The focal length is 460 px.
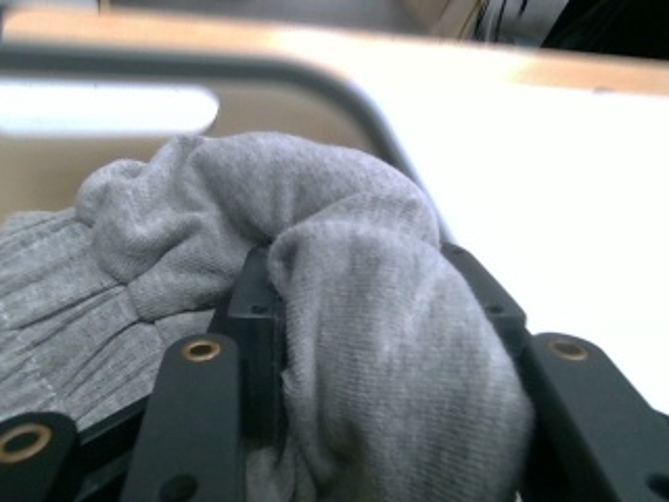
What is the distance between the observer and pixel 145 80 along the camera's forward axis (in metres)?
0.158

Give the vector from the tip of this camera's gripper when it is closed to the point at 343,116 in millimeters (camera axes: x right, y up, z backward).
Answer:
(1, 61, -67)

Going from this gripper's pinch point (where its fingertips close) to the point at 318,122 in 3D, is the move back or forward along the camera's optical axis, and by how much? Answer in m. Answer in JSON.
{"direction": "forward", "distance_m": 0.074}

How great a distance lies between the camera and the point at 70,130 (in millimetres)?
164

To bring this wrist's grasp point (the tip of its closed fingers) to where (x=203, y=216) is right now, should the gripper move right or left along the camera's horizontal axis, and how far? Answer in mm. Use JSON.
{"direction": "left", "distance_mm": 35}

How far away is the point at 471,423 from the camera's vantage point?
0.219 ft

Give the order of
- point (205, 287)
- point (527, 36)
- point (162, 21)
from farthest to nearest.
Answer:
point (527, 36) > point (162, 21) > point (205, 287)

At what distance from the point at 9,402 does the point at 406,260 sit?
0.088 m

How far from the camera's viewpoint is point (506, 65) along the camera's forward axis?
0.469 metres

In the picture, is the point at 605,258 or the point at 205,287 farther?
the point at 605,258

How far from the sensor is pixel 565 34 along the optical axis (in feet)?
4.493

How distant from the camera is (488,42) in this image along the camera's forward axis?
5.840ft

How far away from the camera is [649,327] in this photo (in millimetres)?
282

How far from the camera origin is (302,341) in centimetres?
8.1

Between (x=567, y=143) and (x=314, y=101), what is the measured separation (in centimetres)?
28.0

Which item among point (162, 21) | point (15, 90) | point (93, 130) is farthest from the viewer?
point (162, 21)

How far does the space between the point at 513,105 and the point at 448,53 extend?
10.0cm

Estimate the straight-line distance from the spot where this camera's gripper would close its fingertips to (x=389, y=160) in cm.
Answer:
6.7

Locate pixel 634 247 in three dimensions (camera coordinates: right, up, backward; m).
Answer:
(0.207, 0.002, -0.324)

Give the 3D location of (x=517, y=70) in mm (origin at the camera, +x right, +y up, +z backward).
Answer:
(184, 183, -469)

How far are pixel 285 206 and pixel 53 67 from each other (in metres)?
0.105

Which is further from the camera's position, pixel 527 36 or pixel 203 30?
pixel 527 36

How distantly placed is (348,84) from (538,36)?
7.180 feet

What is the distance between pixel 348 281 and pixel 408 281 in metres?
0.011

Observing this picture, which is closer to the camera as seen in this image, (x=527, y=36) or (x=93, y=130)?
(x=93, y=130)

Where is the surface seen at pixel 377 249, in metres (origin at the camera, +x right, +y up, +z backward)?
(0.008, 0.000, -0.084)

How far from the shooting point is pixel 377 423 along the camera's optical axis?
0.230 ft
